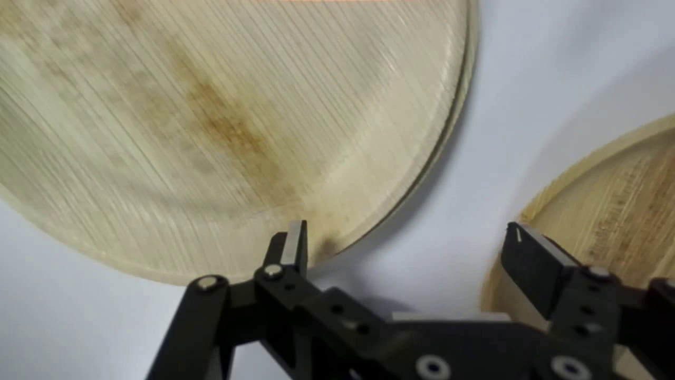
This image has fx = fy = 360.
1. Give me the depth of the browner single plate at (633, 221).
[a] 98mm [b] 215mm
b
2. What distance is the pale stacked plates at (238, 105) from the camera at?
[a] 885mm [b] 84mm [c] 404mm [d] 185mm
d
3. What distance separates the pale stacked plates at (238, 105) from the browner single plate at (633, 221)?
[a] 238mm [b] 454mm
a
